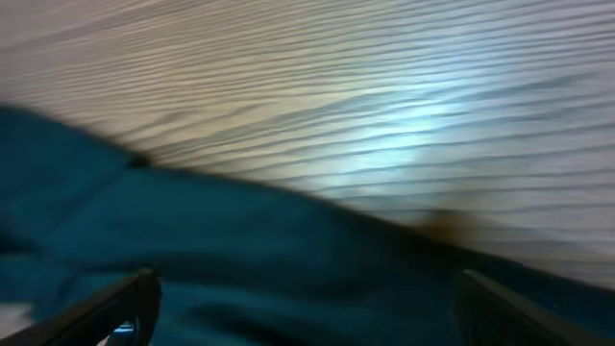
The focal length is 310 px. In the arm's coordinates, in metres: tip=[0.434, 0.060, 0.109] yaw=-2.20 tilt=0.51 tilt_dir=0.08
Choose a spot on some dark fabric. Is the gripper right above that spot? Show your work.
Dark fabric: pixel (289, 259)
Where the gripper would land: (366, 216)
Offset right in the picture ≈ -0.047 m
Offset up in the picture ≈ -0.028 m
Picture right, in the arm's axes = (cos(yaw), sin(yaw)) = (cos(-2.20), sin(-2.20)) = (-0.589, -0.808)
Picture up, in the arm's axes = (-sin(yaw), cos(yaw)) = (0.808, -0.589)
Move = offset right × picture right + offset up × picture up = -0.047 × (-0.589, -0.808) + (-0.028) × (0.808, -0.589) = (0.005, 0.054) m
Goal = tip + move = (0.434, 0.060) + (0.005, 0.054) = (0.439, 0.114) m
Length of the move = √(0.005² + 0.054²) = 0.054 m
Lined up (within 0.02 m)? 0.054 ≥ 0.02, so no
